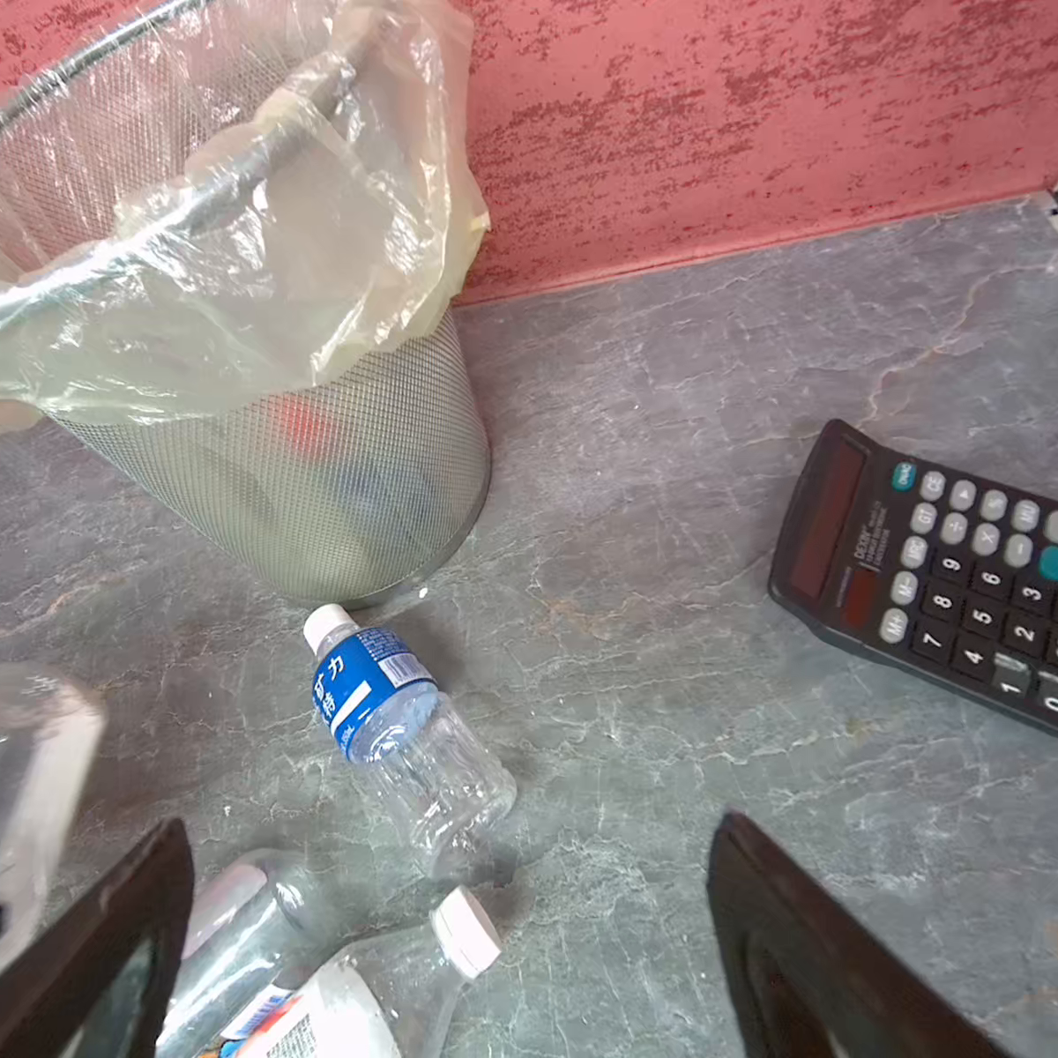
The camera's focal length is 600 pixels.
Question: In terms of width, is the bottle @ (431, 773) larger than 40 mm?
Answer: Yes

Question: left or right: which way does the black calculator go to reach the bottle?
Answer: Left

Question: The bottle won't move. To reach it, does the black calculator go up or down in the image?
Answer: Down

